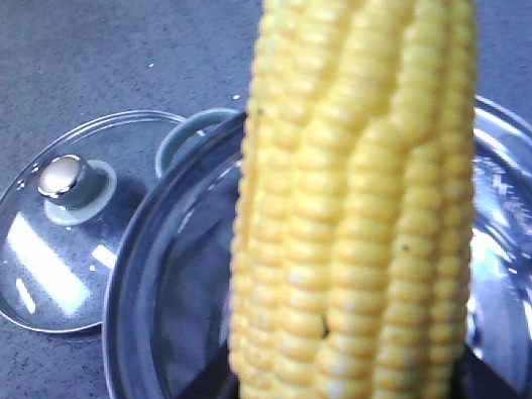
**Question:** Which is further off, the yellow corn or the metal knob? Tell me briefly.
**Answer:** Probably the metal knob.

**Question:** More than 10 cm wide: is that true of the metal knob? Write 1 for yes and 0 for no.
**Answer:** 0

